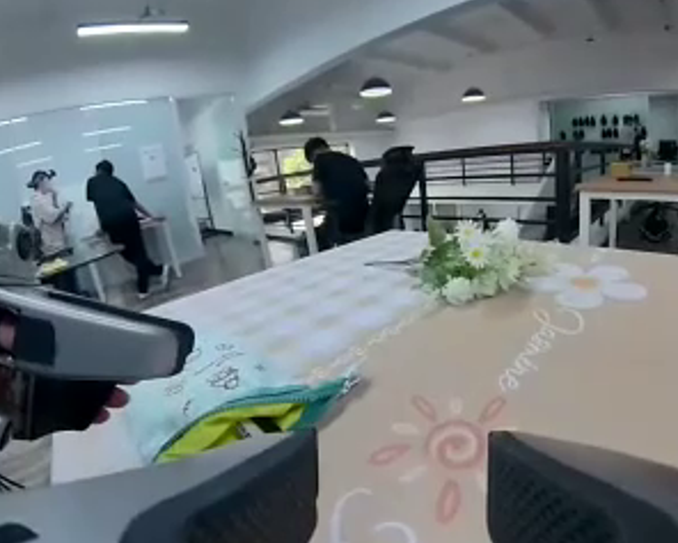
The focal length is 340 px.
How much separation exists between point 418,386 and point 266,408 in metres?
0.13

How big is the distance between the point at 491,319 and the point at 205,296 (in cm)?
50.6

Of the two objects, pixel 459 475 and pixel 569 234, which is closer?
pixel 459 475

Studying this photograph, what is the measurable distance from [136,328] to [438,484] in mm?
190

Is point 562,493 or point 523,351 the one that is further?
point 523,351

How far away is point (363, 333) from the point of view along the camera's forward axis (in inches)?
15.75

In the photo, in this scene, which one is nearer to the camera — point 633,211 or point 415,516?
point 415,516

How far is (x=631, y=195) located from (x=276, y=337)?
1868mm

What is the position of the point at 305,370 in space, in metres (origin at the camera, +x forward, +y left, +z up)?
(0.346, 0.035, -0.099)

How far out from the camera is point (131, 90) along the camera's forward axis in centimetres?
414.4

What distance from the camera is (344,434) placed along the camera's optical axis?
0.811ft

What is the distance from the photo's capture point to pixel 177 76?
4.43 meters

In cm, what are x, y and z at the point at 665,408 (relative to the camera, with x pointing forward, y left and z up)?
(17.6, -23.5, -10.6)

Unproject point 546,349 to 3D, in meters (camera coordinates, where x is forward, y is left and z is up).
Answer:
(0.292, -0.198, -0.078)

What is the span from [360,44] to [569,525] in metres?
3.92

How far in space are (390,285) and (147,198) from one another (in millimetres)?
5071

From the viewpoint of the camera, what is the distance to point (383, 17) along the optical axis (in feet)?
9.33

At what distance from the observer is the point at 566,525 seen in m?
0.06

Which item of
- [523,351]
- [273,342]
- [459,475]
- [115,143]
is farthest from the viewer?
[115,143]

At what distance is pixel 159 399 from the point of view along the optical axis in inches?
12.99

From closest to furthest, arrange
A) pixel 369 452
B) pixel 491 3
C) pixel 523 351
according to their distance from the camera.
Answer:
1. pixel 369 452
2. pixel 523 351
3. pixel 491 3

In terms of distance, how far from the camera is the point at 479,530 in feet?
0.49

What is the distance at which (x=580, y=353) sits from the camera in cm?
27.0
